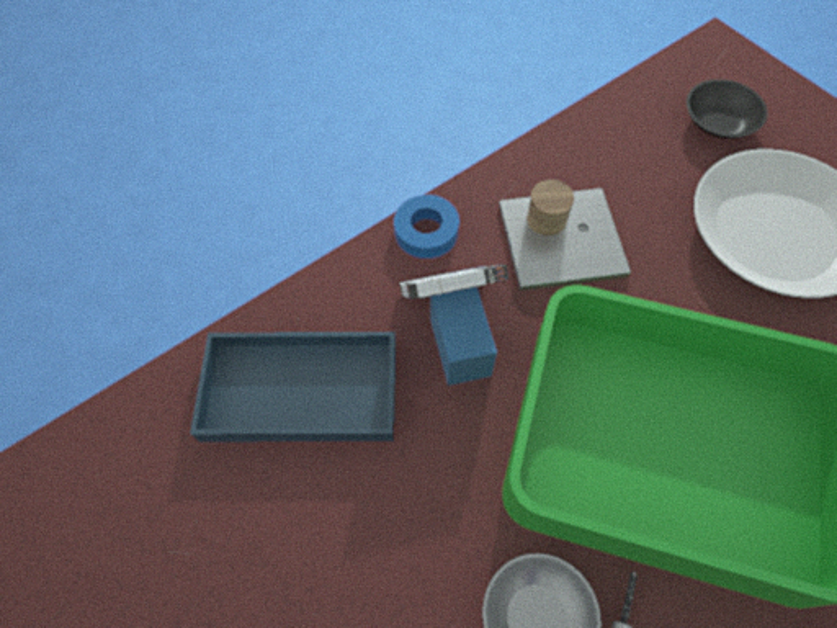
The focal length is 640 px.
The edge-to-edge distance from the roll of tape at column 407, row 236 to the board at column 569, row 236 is 1.8 inches.
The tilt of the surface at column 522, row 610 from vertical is 90 deg.
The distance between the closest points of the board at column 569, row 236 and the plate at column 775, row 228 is 2.9 inches.
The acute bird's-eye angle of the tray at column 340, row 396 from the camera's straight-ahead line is 88 deg.
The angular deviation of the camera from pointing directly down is 28 deg.
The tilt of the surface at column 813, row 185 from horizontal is 36 deg.
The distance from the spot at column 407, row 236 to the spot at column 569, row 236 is 6.3 inches.
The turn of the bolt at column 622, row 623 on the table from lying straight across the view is 69 deg.
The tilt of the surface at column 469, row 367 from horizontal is 90 deg.
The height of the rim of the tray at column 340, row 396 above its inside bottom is 0.8 inches.
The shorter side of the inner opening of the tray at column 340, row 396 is 3.4 inches.
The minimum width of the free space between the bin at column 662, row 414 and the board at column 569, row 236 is 1.3 inches.
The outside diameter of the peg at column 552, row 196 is 1.6 inches.
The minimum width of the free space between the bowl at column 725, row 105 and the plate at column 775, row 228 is 0.8 inches.
